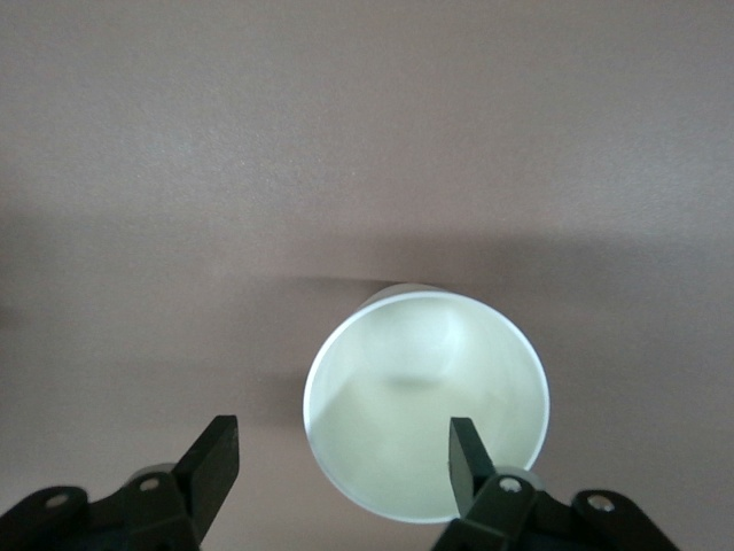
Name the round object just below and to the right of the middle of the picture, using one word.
Cup
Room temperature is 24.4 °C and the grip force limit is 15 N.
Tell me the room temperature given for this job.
The room temperature is 24.4 °C.
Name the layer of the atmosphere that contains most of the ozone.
The stratosphere
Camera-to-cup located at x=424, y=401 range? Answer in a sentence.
The picture puts the cup located at x=424, y=401 at a depth of 0.212 m.
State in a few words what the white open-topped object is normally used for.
Holding drinks
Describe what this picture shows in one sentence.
An empty white cup stands on a plain greyish-brown surface, with two black gripper fingers reaching in from the bottom of the view.
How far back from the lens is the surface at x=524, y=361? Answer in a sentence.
The camera is separated from the surface at x=524, y=361 by 0.151 m.
